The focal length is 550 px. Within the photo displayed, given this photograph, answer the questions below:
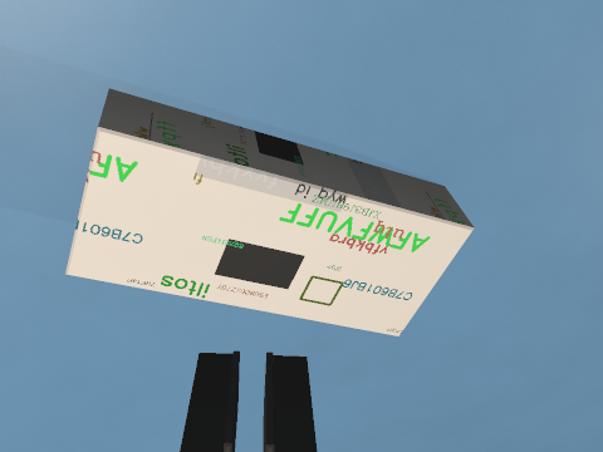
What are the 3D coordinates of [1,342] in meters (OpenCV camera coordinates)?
(-0.127, 0.049, 0.227)

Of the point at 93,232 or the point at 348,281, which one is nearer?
the point at 93,232

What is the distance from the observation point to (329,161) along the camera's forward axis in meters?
0.19

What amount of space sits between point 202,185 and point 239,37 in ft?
0.16

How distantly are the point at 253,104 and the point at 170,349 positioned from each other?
0.402 ft

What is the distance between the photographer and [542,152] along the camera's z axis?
0.711 ft

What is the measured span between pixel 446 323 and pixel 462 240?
0.08 meters

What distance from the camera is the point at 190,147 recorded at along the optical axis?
6.35 inches

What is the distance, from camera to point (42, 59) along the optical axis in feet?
0.54

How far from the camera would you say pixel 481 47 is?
187 millimetres

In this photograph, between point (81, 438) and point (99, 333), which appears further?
point (81, 438)

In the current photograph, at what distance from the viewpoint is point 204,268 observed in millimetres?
185

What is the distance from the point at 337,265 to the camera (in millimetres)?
194

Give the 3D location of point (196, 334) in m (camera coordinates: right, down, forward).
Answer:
(-0.047, 0.048, 0.244)

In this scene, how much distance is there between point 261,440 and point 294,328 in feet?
0.28

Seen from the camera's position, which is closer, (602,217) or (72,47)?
(72,47)

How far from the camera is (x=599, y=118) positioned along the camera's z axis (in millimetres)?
212
